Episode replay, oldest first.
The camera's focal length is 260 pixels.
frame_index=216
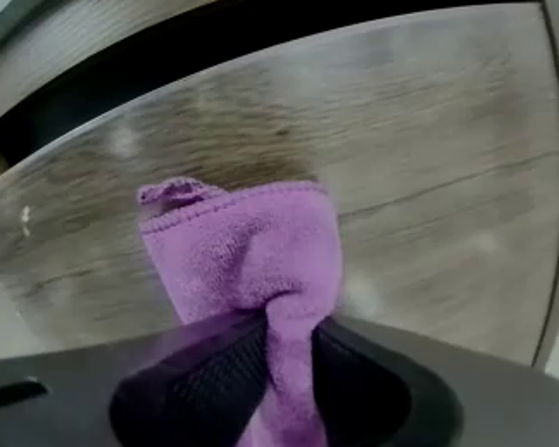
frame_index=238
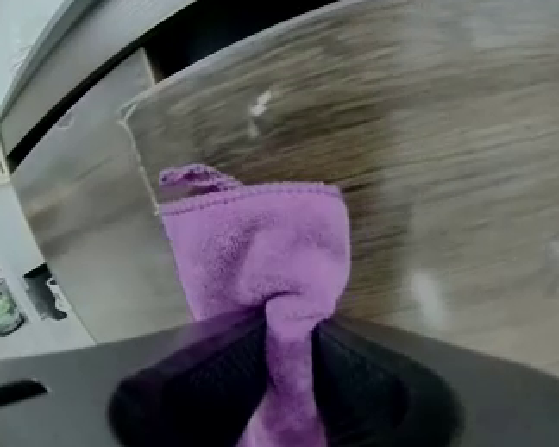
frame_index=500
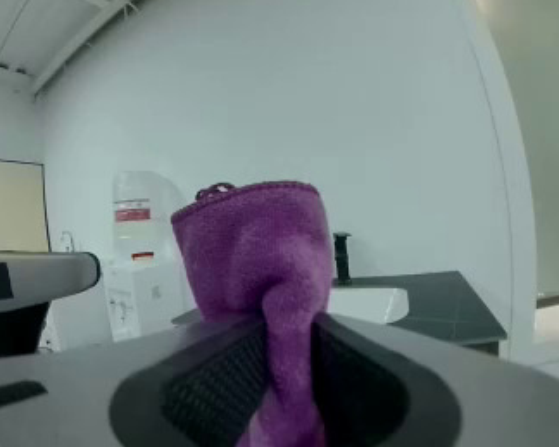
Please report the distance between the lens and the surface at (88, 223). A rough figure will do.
Roughly 175 cm.
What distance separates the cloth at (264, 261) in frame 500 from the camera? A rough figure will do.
Estimated at 11 cm.
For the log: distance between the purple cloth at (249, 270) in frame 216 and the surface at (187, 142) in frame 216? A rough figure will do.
I'd say 6 cm.
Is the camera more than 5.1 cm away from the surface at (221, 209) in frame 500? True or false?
True
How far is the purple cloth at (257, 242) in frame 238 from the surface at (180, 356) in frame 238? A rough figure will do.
My estimate is 5 cm.
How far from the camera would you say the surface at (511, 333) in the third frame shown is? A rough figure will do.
74 cm from the camera.
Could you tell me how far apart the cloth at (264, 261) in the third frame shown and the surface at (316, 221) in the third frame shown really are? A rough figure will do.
roughly 3 cm
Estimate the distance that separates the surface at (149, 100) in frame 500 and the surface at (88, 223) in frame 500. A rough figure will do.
About 106 cm, straight-line.
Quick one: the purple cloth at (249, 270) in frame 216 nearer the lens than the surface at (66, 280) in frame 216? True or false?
True
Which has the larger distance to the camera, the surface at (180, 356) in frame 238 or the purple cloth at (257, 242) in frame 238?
The purple cloth at (257, 242) in frame 238, it's more distant.
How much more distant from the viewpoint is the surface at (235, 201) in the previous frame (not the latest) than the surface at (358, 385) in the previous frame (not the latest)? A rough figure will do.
I'd say 3 cm.
